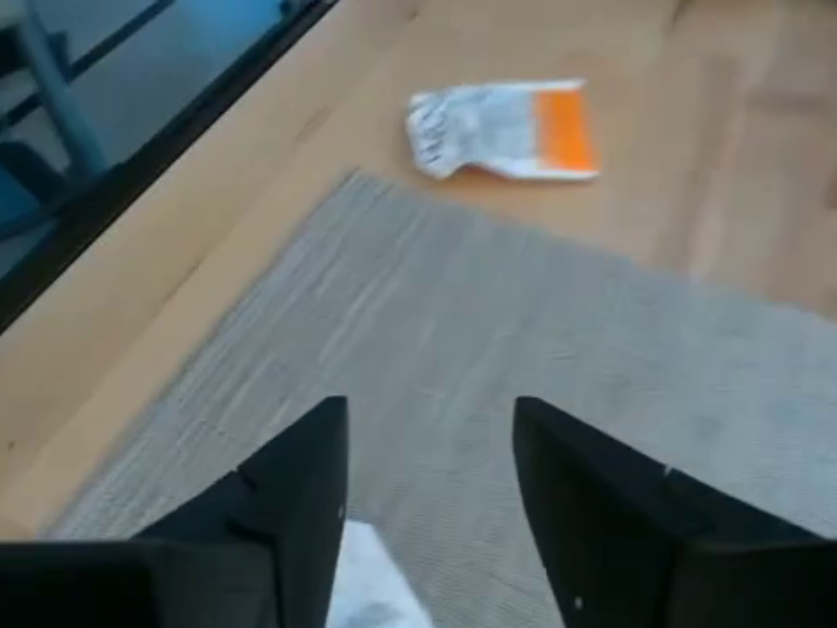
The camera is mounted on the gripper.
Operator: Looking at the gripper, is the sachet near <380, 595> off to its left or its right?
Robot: left
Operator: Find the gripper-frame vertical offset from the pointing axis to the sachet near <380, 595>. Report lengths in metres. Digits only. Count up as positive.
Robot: -0.069
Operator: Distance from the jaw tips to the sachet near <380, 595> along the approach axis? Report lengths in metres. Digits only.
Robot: 0.025
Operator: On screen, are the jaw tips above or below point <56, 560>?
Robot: above
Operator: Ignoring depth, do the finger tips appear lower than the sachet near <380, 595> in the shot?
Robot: no
